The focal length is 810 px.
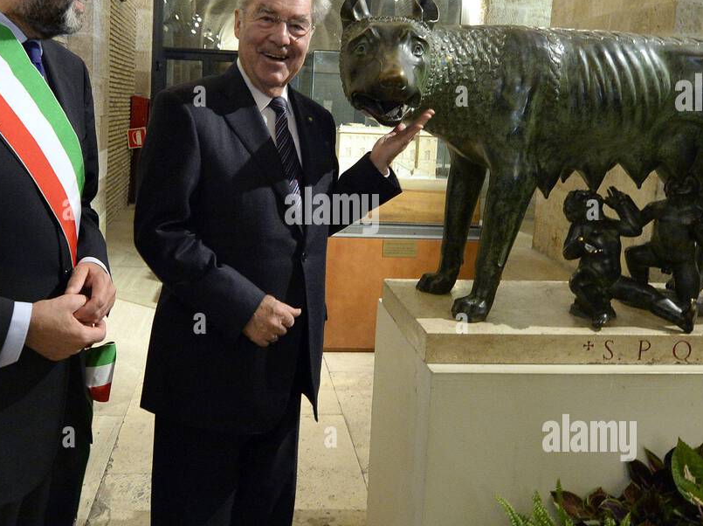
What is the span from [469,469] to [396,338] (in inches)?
21.0

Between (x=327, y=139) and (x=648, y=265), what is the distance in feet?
3.75

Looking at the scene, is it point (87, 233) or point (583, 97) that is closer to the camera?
point (87, 233)

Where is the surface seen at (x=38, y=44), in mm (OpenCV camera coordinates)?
(-649, -454, 1664)

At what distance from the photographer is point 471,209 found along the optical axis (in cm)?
265

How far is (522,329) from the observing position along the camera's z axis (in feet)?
7.78

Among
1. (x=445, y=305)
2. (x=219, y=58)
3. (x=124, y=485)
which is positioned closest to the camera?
(x=445, y=305)

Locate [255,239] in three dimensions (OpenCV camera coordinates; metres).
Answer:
(-0.25, -0.06, 2.06)

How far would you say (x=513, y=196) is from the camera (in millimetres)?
2330

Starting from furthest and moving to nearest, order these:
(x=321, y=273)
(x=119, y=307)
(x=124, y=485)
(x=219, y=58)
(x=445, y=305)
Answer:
(x=219, y=58), (x=119, y=307), (x=124, y=485), (x=445, y=305), (x=321, y=273)

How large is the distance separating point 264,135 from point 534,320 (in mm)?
1028

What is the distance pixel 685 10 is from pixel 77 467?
236 inches

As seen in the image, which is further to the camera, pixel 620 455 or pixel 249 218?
pixel 620 455

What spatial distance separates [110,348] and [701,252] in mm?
1899

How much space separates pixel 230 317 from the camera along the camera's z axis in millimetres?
1965

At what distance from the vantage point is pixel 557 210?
9.03 m

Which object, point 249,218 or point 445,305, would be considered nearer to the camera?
point 249,218

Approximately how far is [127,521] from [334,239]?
2839 mm

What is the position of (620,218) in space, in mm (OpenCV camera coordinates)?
(843, -142, 2567)

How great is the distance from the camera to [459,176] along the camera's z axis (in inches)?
103

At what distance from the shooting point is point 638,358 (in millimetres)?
2410

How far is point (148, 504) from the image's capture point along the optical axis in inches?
142

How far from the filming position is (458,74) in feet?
7.44
